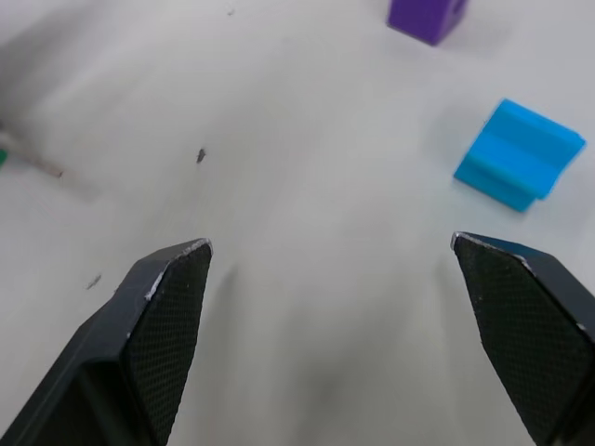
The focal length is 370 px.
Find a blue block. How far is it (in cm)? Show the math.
Location: (520, 167)
Opposite edges: (496, 199), (543, 117)
Apparent size = √((543 − 496)² + (199 − 117)²) = 95 px
Physical size ≈ 3.1 cm
Distance from the camera = focal length × physical size / apparent size = 370 × 3.1 / 95 = 12.1 cm
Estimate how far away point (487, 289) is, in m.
0.086
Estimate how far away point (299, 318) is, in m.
0.120
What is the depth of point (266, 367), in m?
0.112
